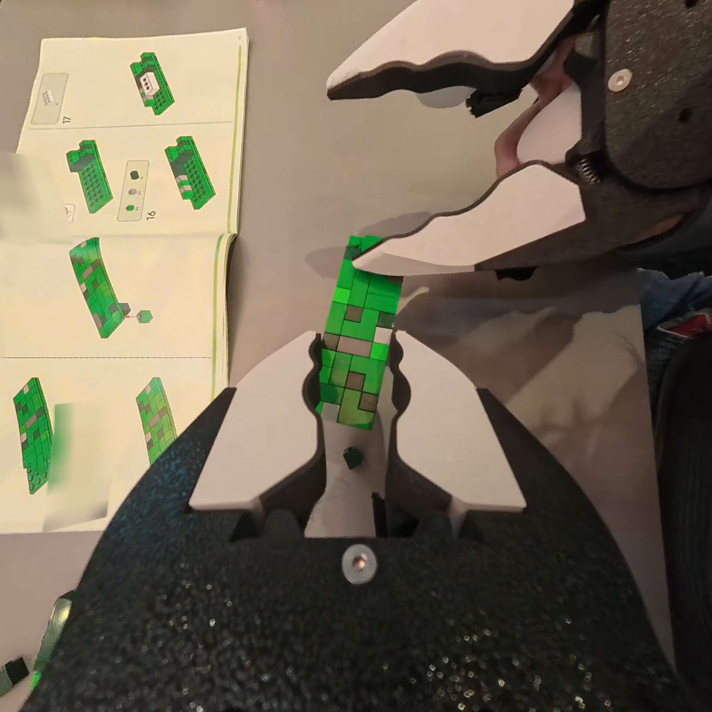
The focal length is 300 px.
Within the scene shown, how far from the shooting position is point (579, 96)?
0.375 feet

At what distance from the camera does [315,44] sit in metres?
0.264

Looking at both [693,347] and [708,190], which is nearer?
[708,190]

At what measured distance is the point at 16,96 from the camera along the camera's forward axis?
9.83 inches

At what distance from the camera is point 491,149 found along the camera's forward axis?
237 millimetres

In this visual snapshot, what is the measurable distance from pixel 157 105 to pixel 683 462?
45.5 cm

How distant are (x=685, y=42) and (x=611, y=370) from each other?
0.533 feet

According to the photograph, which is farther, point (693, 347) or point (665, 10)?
point (693, 347)

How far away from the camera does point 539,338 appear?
201 millimetres

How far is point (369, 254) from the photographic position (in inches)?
5.44

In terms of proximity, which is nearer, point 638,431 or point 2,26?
point 638,431

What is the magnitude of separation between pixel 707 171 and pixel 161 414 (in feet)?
0.887

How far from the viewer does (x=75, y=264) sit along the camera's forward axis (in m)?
0.193

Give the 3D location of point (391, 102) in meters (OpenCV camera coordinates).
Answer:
(0.029, -0.210, 0.248)

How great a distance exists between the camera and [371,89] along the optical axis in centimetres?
12.8

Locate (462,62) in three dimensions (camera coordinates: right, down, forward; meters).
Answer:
(0.040, -0.109, 0.111)

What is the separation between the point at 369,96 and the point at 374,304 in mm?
91
